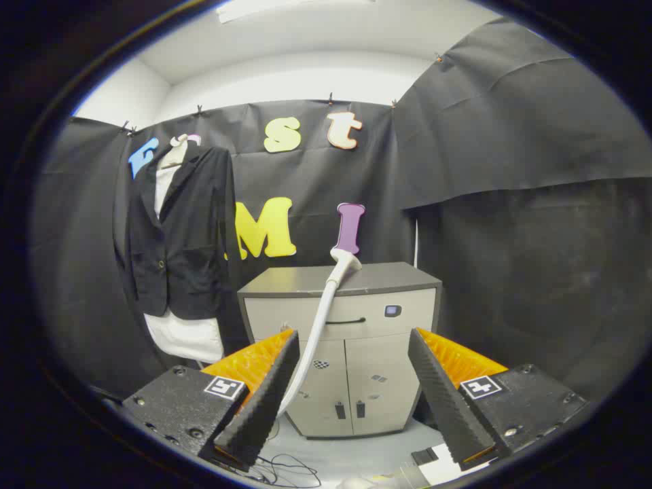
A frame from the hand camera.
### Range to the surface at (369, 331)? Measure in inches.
roughly 20.7 in

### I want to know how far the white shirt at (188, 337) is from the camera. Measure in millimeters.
roughly 533 mm

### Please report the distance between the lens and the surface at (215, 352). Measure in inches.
roughly 21.3 in

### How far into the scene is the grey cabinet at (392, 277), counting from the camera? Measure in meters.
roughly 0.600 m

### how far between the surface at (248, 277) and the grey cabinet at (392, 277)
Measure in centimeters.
roughly 73.8 cm

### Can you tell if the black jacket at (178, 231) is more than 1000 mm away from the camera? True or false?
false

